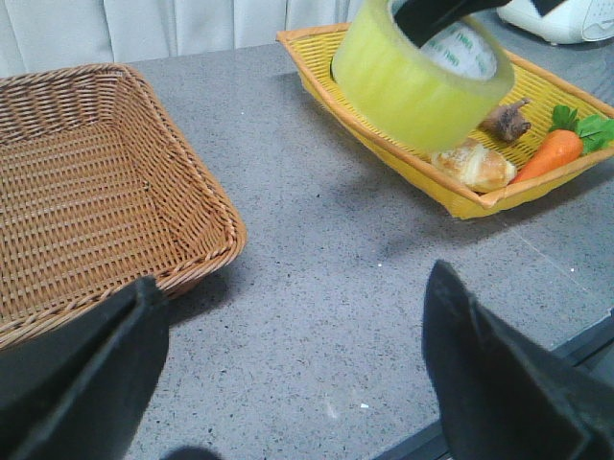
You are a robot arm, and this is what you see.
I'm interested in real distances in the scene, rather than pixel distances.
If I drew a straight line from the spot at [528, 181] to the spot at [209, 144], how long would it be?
It comes to 34.4 cm.
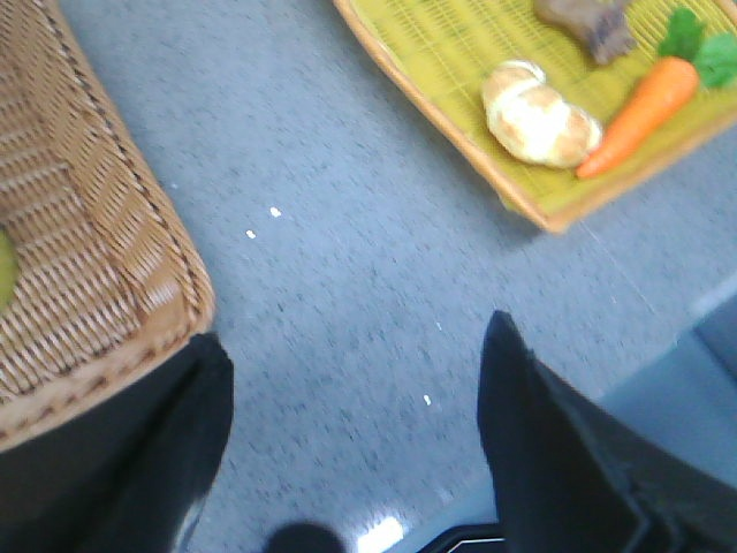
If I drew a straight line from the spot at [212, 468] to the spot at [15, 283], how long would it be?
It comes to 29.5 cm.
